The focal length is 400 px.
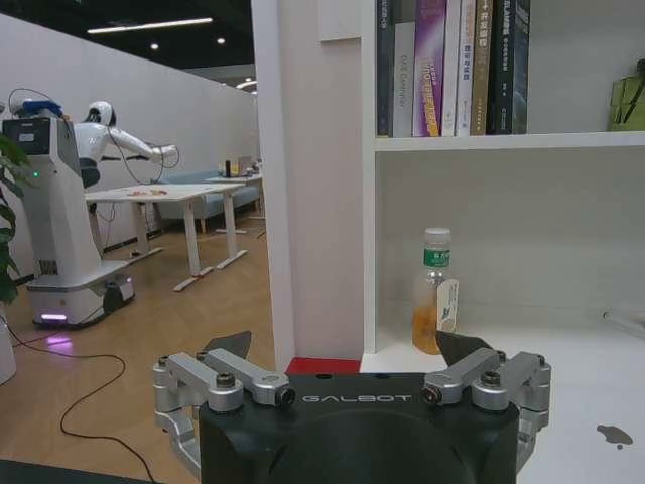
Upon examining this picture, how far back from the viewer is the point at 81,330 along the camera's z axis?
2.426 meters

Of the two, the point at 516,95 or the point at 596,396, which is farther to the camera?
the point at 516,95

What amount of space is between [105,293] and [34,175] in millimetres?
826

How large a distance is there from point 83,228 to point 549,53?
2.605 metres

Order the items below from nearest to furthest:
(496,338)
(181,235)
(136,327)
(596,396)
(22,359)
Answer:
1. (596,396)
2. (496,338)
3. (22,359)
4. (136,327)
5. (181,235)

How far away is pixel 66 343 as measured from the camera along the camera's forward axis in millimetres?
2275

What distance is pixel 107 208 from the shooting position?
13.382ft

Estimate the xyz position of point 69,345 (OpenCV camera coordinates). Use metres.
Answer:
(-1.470, 0.570, 2.246)

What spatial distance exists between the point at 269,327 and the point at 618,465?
2124 millimetres

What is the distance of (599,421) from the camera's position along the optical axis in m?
0.456

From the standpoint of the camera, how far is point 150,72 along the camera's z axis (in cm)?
483.3

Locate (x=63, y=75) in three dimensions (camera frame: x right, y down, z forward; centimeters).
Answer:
(-244.3, -160.1, 366.0)

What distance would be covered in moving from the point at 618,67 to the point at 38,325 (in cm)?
306.9

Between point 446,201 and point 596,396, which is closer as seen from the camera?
point 596,396

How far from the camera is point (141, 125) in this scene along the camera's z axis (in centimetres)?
467.1

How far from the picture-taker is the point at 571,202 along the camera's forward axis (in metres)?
0.737

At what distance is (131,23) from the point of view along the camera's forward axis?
5.440 m

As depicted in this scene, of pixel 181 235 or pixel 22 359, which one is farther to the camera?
pixel 181 235

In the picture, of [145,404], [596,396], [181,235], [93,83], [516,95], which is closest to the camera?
[596,396]

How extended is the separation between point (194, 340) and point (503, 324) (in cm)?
192.0

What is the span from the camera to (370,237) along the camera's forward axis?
59.0 centimetres

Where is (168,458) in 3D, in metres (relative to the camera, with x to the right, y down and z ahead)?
(-0.557, 0.757, 1.396)

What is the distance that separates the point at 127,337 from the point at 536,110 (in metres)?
2.366
